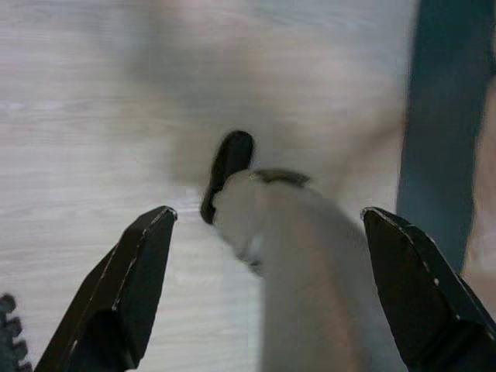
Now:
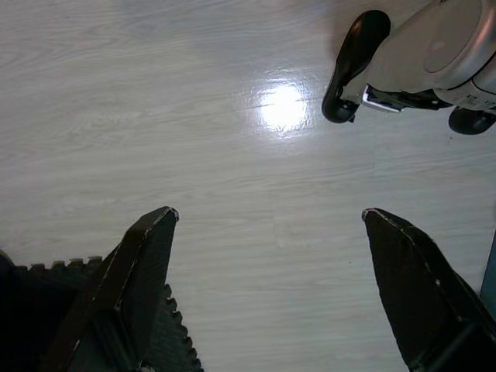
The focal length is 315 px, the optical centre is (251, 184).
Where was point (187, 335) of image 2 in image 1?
out of view
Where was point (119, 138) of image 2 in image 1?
out of view
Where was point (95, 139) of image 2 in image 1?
out of view
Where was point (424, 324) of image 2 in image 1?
on the gripper
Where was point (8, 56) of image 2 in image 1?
out of view
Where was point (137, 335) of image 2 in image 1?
on the gripper
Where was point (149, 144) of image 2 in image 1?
[30, 134]
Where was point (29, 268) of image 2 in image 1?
out of view
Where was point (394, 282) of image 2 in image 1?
on the gripper
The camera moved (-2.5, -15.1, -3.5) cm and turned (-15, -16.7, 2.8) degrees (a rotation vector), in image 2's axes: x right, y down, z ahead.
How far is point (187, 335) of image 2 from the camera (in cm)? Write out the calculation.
Same point in image 1: out of view, so can't triangulate
Depth by eye ≈ 90.7 cm
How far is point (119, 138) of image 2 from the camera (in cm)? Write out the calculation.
Same point in image 1: out of view, so can't triangulate
Depth by eye ≈ 66.0 cm
